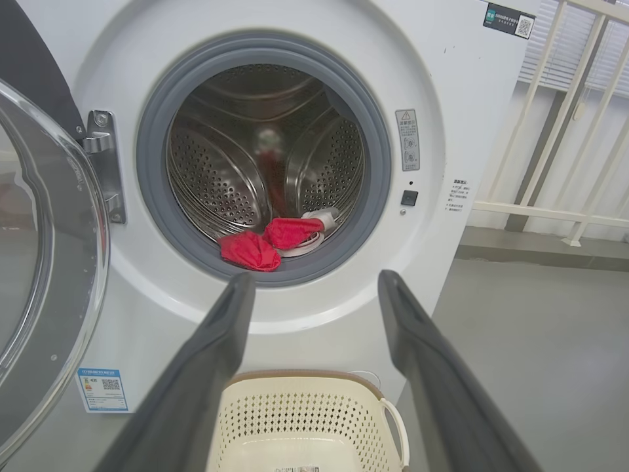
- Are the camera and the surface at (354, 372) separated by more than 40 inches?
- no
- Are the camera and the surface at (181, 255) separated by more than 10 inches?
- yes
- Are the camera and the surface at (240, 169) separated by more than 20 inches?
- yes
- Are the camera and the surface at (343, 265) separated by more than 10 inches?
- yes
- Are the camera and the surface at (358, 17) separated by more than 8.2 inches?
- yes
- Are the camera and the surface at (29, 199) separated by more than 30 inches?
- no
